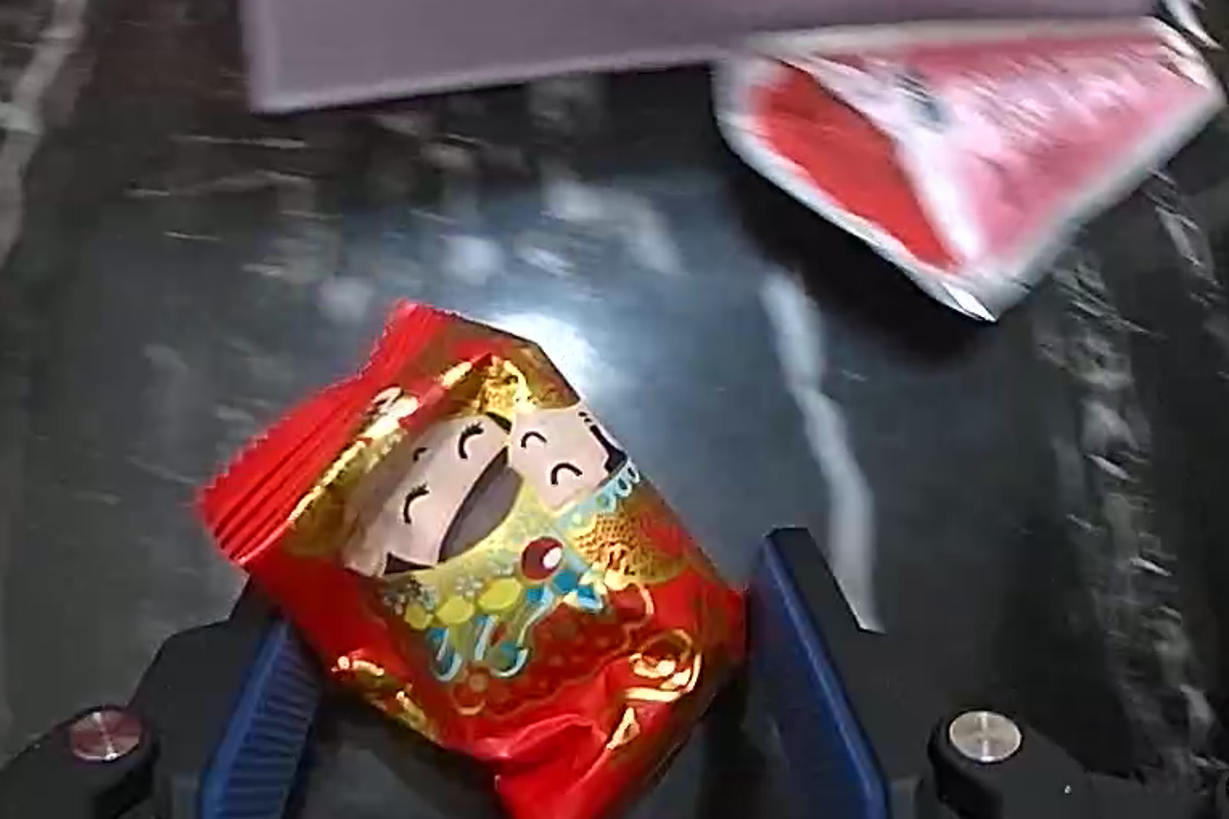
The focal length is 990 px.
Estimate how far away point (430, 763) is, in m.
0.117
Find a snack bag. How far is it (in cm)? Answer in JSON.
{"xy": [443, 517], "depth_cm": 10.4}
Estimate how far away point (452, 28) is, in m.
0.174
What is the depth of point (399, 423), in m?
0.103
